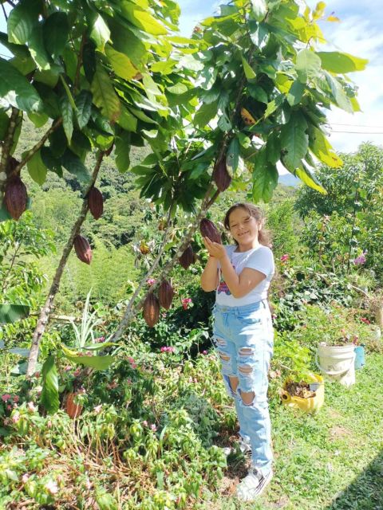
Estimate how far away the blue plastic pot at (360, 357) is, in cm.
370.9
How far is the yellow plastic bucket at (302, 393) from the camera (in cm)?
259.0
